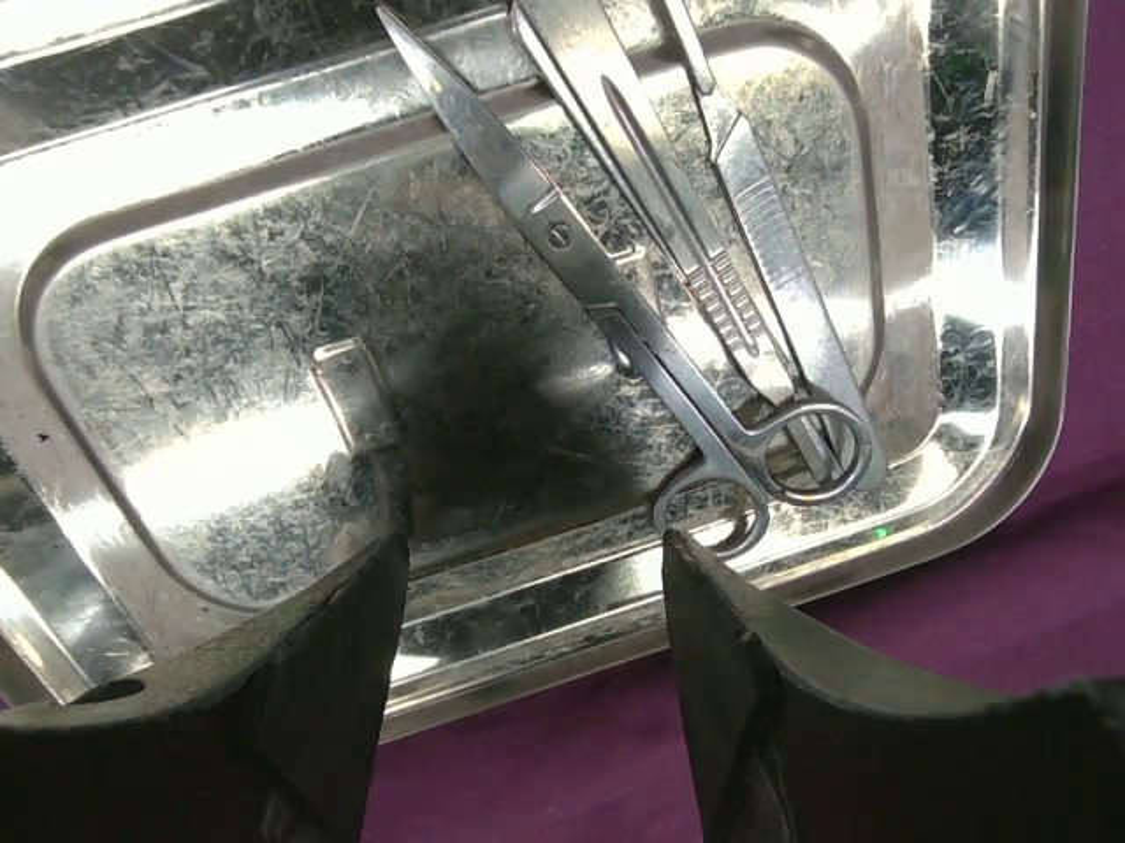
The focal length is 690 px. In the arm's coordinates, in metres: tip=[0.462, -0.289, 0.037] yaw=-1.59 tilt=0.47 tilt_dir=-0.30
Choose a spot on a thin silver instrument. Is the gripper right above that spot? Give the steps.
Thin silver instrument: pixel (747, 183)
Going straight down, the gripper lands at: (530, 510)
Gap right in the picture ≈ 0.045 m
Gap up in the picture ≈ 0.072 m
Picture right, in the arm's axes = (cos(yaw), sin(yaw)) = (cos(-1.59), sin(-1.59)) = (-0.019, -1.000)
Picture up, in the arm's axes = (-sin(yaw), cos(yaw)) = (1.000, -0.019)
Move = gap right × picture right + gap up × picture up = 0.045 × (-0.019, -1.000) + 0.072 × (1.000, -0.019) = (0.071, -0.046) m
New position = tip + move = (0.462, -0.289) + (0.071, -0.046) = (0.533, -0.335) m
Distance to move = √(0.071² + (-0.046)²) = 0.085 m
Lined up (within 0.02 m)? 0.085 ≥ 0.02, so no
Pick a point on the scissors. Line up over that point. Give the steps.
Scissors: pixel (732, 448)
Going straight down, the gripper lands at: (530, 510)
Gap right in the picture ≈ 0.048 m
Gap up in the picture ≈ 0.013 m
Picture right, in the arm's axes = (cos(yaw), sin(yaw)) = (cos(-1.59), sin(-1.59)) = (-0.019, -1.000)
Picture up, in the arm's axes = (-sin(yaw), cos(yaw)) = (1.000, -0.019)
Move = gap right × picture right + gap up × picture up = 0.048 × (-0.019, -1.000) + 0.013 × (1.000, -0.019) = (0.012, -0.048) m
New position = tip + move = (0.462, -0.289) + (0.012, -0.048) = (0.474, -0.337) m
Distance to move = √(0.012² + (-0.048)²) = 0.049 m
Lined up before the move (within 0.02 m)? 0.049 ≥ 0.02, so no
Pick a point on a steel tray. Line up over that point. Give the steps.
Steel tray: pixel (239, 209)
Going straight down, the gripper lands at: (530, 510)
Gap right in the picture ≈ -0.053 m
Gap up in the picture ≈ 0.068 m
Picture right, in the arm's axes = (cos(yaw), sin(yaw)) = (cos(-1.59), sin(-1.59)) = (-0.019, -1.000)
Picture up, in the arm's axes = (-sin(yaw), cos(yaw)) = (1.000, -0.019)
Move = gap right × picture right + gap up × picture up = -0.053 × (-0.019, -1.000) + 0.068 × (1.000, -0.019) = (0.069, 0.052) m
New position = tip + move = (0.462, -0.289) + (0.069, 0.052) = (0.531, -0.237) m
Distance to move = √(0.069² + 0.052²) = 0.086 m
Lined up before the move (within 0.02 m)? 0.086 ≥ 0.02, so no
